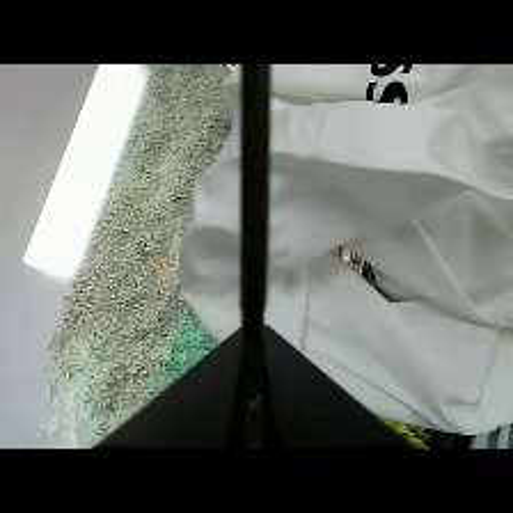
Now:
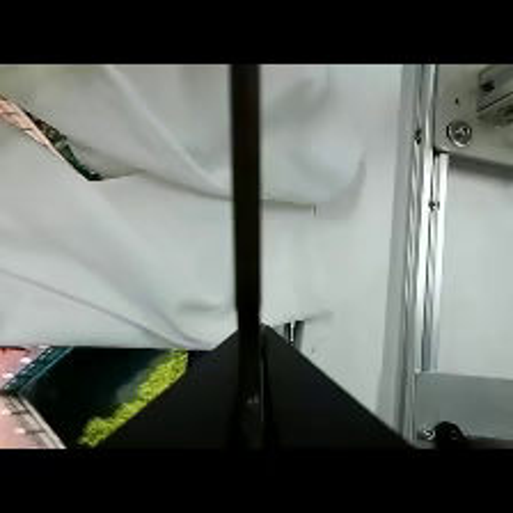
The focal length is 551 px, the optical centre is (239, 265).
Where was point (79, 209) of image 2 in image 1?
[372, 328]
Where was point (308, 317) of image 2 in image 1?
out of view
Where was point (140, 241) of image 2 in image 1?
[414, 355]
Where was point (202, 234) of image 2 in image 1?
[459, 355]
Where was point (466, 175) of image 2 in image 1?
out of view
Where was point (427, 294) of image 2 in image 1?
out of view
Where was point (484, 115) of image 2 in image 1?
out of view
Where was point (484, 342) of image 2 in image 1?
out of view
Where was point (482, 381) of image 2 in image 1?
out of view
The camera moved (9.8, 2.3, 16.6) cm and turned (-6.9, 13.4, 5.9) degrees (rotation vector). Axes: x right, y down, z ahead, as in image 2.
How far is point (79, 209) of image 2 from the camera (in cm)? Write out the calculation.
Match in image 1: (372, 328)
Lens distortion: small
With the camera's turn undone = (372, 328) rotated by (6.9, -13.4, -5.9) degrees = (243, 253)
Disparity in x = 243 - 79 = 164 px
Pixels from centre = 243 - 239 = 4 px
Depth = (focal length × move right - pixels from centre × move ahead) / disparity = (551 × 9.8 - 4 × 16.6) / 164 = (5399.8 - 66.4) / 164 = 5333.4 / 164 = 32.5 cm
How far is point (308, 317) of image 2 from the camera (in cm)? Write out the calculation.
Match in image 1: out of view, so can't triangulate
Estimated depth ≈ 35.9 cm
